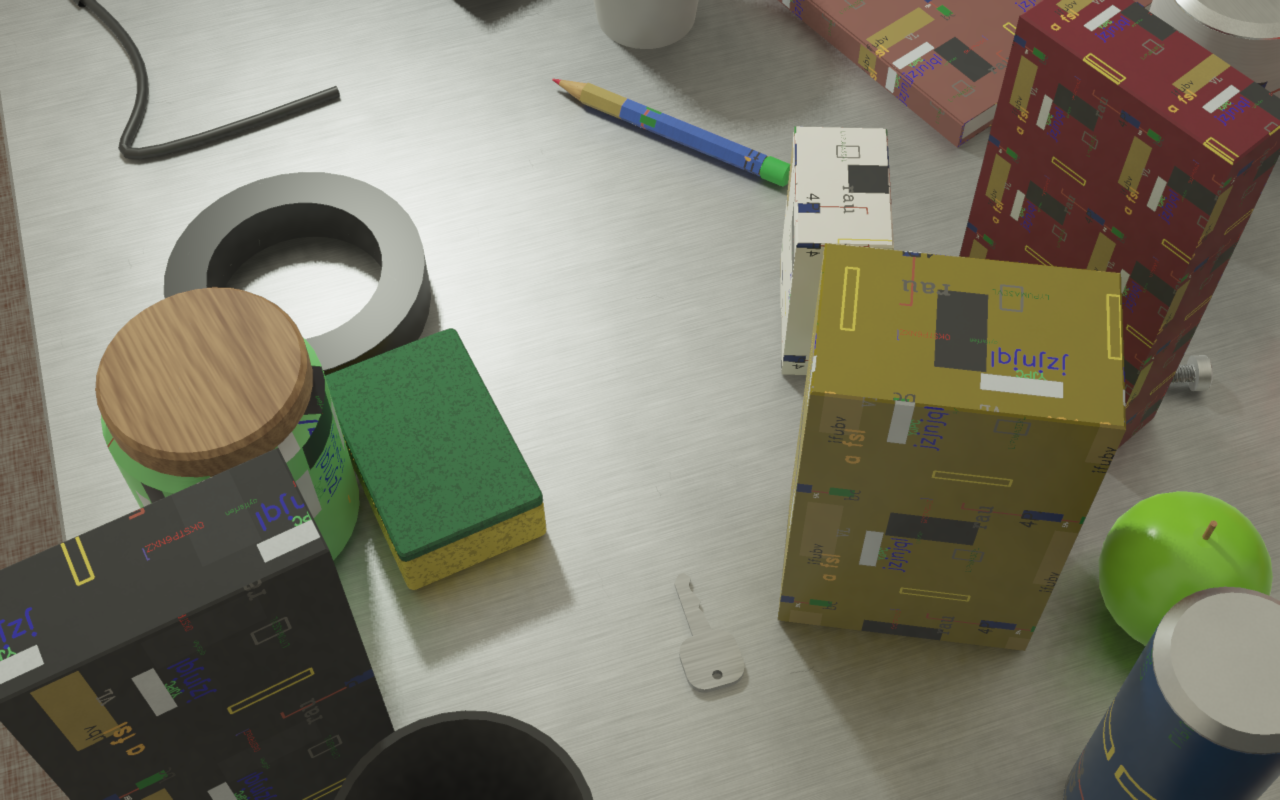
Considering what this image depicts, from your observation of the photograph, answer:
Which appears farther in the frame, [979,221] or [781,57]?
[781,57]

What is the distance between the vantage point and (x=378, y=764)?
0.506 meters

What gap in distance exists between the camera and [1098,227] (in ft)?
1.888

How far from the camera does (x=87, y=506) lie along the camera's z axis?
25.76 inches

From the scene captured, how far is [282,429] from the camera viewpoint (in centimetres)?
55.6

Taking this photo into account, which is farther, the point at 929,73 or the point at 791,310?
the point at 929,73

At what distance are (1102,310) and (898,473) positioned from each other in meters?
0.083

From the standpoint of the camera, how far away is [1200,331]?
27.48 inches

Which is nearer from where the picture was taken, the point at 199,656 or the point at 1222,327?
the point at 199,656

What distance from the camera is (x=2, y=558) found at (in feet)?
5.114

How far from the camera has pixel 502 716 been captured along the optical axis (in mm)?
508

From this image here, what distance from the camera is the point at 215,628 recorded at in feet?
1.481

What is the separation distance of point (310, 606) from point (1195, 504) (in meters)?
0.325

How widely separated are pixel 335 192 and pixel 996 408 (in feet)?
1.144

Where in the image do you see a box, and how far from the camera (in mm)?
[828,211], 621 mm

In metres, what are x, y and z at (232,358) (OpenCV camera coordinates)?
(-0.144, -0.015, 0.564)

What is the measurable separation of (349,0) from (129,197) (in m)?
0.159

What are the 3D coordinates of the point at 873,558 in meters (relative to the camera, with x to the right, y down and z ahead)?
(0.083, 0.057, 0.570)
